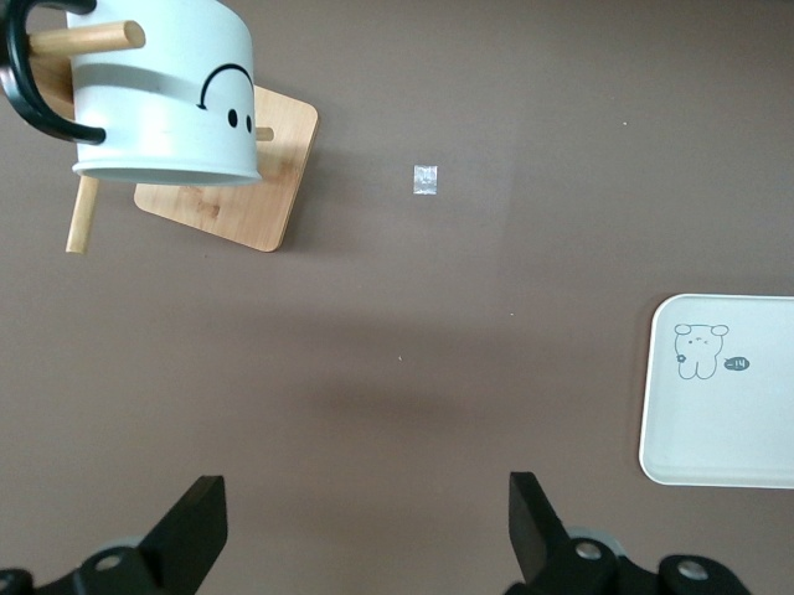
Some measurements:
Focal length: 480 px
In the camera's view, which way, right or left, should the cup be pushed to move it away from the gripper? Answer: left
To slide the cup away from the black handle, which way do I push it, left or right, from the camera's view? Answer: right
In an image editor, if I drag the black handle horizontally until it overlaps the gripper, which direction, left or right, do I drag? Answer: right
